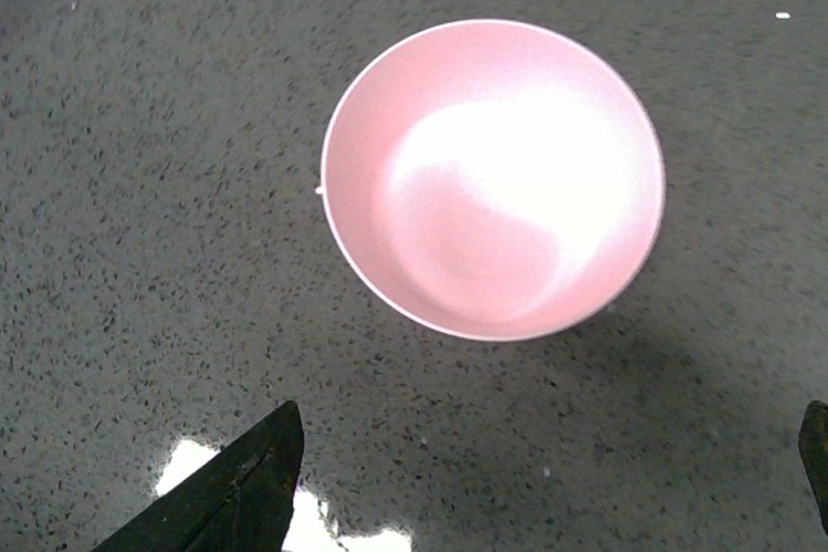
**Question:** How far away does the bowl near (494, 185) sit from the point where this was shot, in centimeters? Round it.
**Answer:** roughly 26 cm

